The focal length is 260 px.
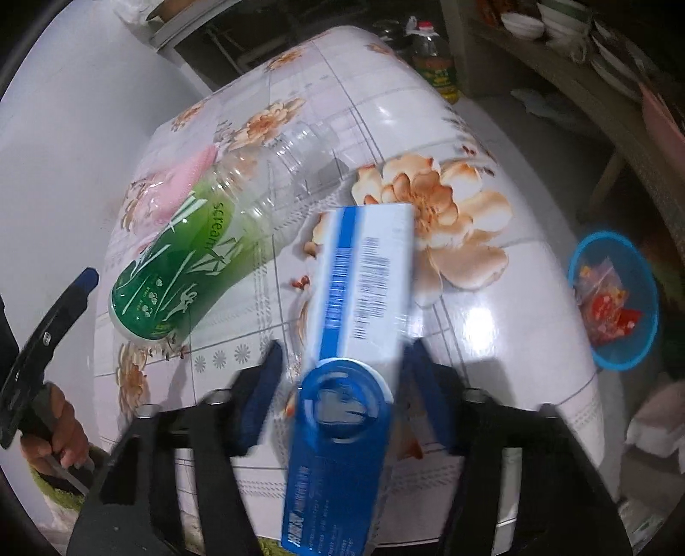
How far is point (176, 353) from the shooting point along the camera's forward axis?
0.20m

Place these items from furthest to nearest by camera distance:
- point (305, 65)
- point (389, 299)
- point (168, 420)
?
point (305, 65)
point (389, 299)
point (168, 420)

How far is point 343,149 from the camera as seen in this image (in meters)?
0.20

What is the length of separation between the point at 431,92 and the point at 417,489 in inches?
12.78

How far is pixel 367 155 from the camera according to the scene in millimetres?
191

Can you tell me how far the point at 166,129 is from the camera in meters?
0.45

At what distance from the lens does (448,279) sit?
139 mm

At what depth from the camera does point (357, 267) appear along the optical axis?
12.1 centimetres

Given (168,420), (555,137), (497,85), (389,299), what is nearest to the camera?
(168,420)

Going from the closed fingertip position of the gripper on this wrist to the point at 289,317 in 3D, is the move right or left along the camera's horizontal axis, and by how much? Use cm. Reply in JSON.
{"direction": "left", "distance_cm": 4.0}

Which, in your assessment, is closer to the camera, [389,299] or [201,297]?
[389,299]

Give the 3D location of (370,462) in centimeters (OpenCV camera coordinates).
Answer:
(0.8, 6.9, 8.5)

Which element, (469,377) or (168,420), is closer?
(168,420)

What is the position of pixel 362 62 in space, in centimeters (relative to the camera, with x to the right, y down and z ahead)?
(1.8, -29.3, 26.1)

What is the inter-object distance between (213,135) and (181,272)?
291 mm

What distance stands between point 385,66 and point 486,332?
0.32m

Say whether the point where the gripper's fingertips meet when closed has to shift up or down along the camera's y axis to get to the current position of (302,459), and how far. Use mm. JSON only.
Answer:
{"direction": "down", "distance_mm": 36}

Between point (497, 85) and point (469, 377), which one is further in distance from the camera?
point (497, 85)

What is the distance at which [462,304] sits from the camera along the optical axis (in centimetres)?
13.2

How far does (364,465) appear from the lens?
8.4cm

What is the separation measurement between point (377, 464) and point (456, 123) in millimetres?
238

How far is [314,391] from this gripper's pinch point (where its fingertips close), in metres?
0.03

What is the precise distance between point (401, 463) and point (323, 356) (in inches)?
2.99

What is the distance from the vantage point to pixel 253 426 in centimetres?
7.3

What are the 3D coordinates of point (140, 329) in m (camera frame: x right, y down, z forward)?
(-0.163, 0.037, 0.157)

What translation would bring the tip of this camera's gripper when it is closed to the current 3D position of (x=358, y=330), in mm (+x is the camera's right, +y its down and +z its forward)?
(3, -16, -19)

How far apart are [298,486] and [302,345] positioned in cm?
8.8
